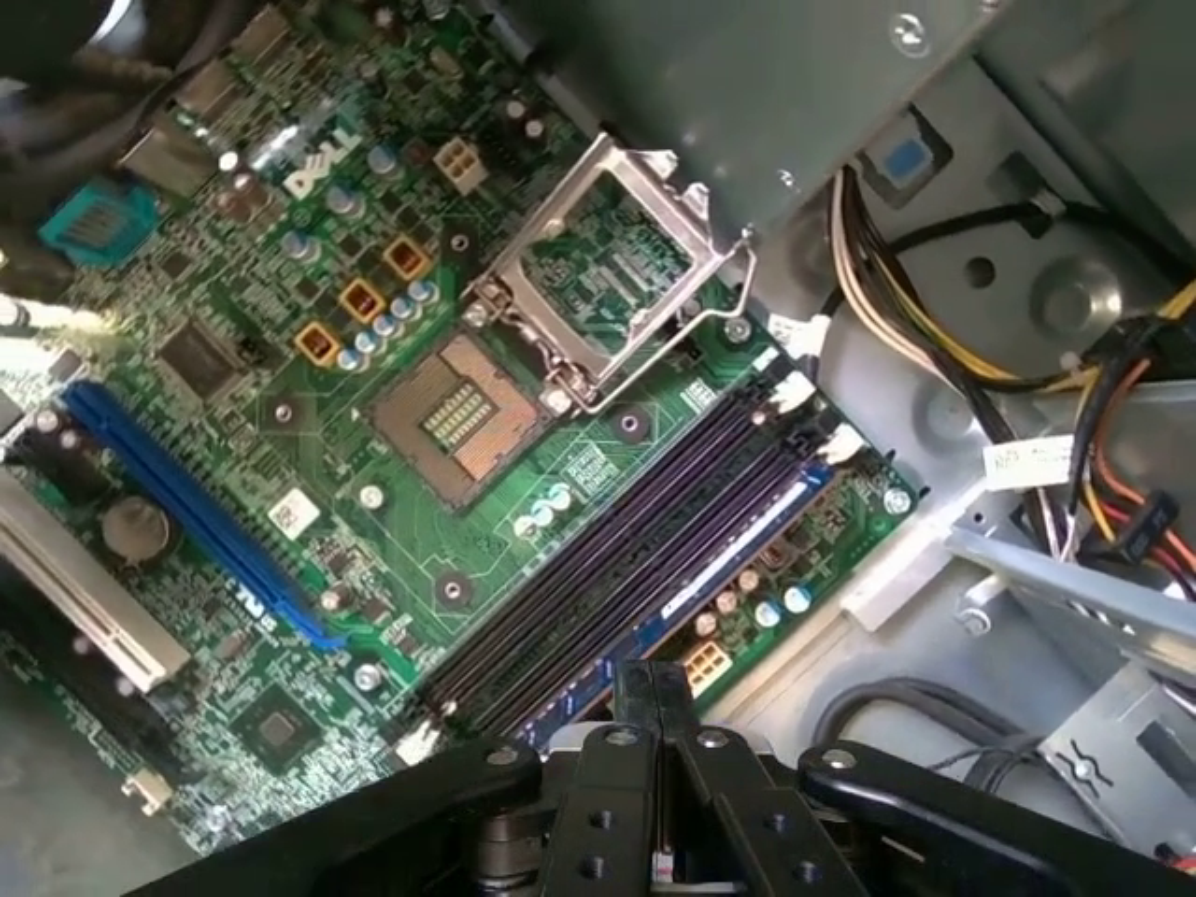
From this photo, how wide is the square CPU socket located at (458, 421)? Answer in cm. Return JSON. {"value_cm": 3.9}
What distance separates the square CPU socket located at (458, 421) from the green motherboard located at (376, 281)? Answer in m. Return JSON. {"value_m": 0.049}
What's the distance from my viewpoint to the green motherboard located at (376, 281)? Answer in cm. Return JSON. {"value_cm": 22.3}
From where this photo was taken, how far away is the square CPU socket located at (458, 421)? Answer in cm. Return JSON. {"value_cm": 22.5}
